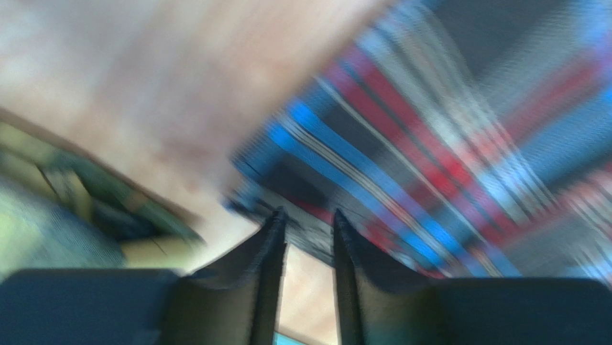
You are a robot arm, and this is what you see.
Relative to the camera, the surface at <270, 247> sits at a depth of 0.095 m.
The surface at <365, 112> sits 0.138 m from the camera.
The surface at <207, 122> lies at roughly 0.137 m from the camera.
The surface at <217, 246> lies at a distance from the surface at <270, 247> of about 0.097 m.
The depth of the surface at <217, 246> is 0.180 m.
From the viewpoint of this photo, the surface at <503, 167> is 0.155 m away.
